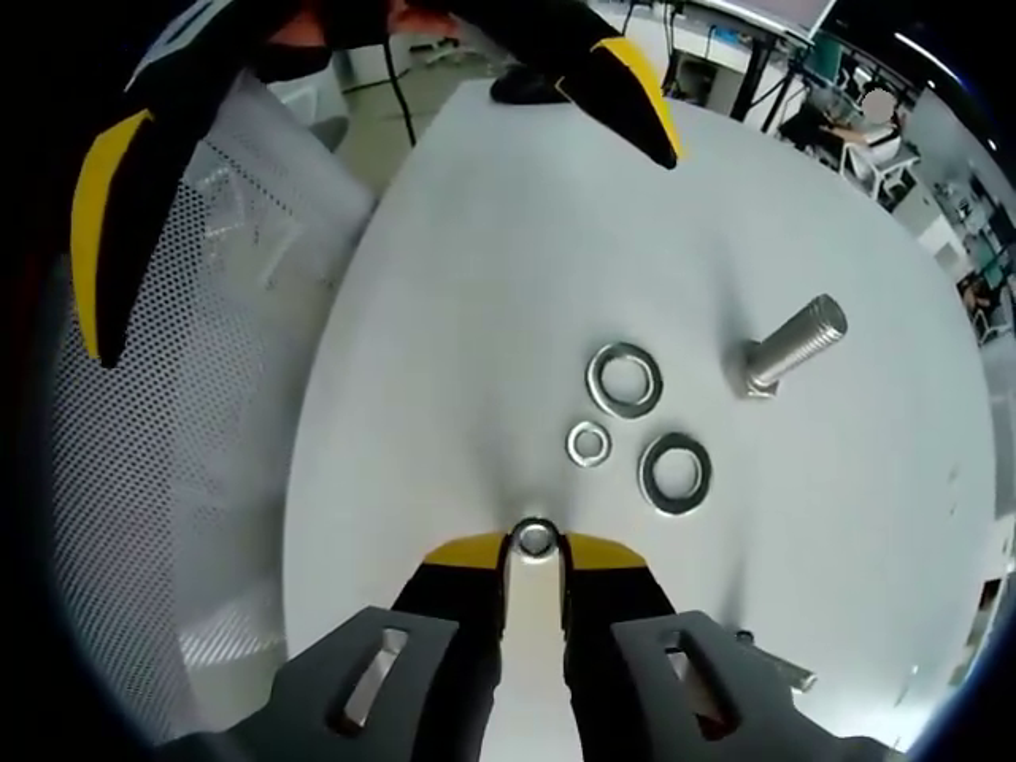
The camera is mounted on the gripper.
The width of the small washer @ <588, 461> is 2 centimetres.
The real-world distance between the large bolt @ <802, 342> and the small washer @ <588, 461> is approximately 10 centimetres.
